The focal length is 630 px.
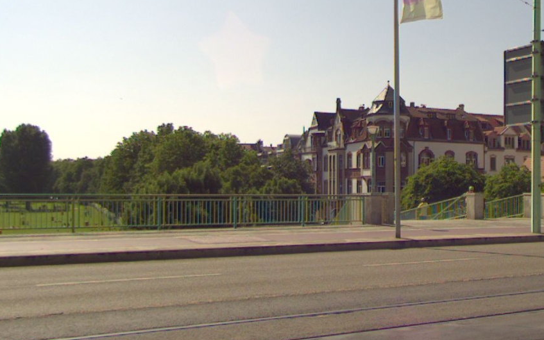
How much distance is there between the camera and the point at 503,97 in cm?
2157

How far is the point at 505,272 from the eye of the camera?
32.2ft

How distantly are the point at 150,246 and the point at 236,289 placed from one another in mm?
5547

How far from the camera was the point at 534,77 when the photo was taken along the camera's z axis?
20.0 meters

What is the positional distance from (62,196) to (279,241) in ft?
22.4

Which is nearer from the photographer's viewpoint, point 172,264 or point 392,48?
point 172,264

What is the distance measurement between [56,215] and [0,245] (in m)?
4.34

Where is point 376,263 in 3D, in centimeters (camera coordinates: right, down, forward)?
(203, 174, 1199)

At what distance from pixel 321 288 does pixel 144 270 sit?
13.3ft

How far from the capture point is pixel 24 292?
350 inches

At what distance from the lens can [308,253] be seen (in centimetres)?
1421

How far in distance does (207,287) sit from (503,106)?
15.7 m

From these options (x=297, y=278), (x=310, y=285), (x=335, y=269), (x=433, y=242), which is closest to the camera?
(x=310, y=285)

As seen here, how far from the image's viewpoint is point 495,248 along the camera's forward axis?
585 inches

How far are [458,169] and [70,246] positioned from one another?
2289 inches

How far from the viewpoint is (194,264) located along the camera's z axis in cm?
1218

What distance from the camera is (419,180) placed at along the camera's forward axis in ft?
221

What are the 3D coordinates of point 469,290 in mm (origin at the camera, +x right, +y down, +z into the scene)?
(2672, 1570, 8280)

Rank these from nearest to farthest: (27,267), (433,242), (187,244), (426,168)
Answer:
(27,267)
(187,244)
(433,242)
(426,168)

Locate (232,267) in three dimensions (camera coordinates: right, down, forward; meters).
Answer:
(-0.68, 1.68, 11.43)

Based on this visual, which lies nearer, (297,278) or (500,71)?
(297,278)

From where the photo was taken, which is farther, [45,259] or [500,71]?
[500,71]

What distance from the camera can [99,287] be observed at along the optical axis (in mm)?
9469
